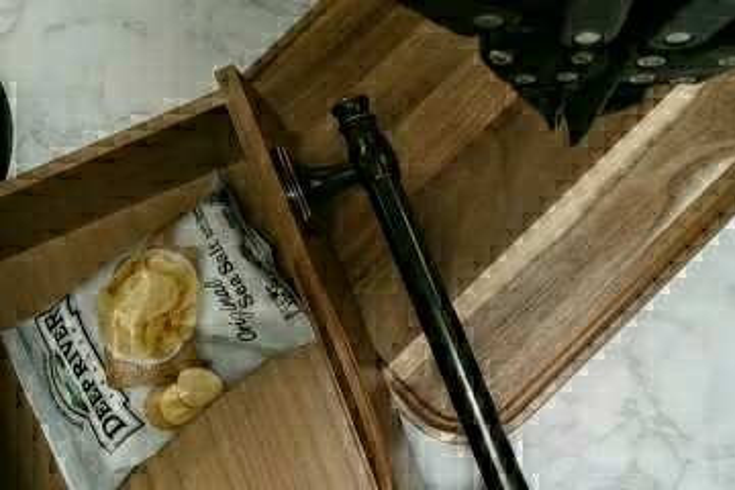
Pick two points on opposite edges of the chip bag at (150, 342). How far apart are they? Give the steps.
True span ≈ 17.8 cm
Endpoints: (42, 423), (270, 254)
Span in pixels = √((270 - 42)² + (423 - 254)²) = 284 px
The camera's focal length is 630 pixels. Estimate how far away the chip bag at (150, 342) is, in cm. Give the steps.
Distance = focal length · true span / span in pixels = 630 · 17.8 / 284 = 39.5 cm
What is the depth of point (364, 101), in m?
0.388
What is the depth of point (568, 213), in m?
0.436
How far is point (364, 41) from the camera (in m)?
0.460
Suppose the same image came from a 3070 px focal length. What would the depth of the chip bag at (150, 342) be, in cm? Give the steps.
Distance = focal length · true span / span in pixels = 3070 · 17.8 / 284 = 192.4 cm
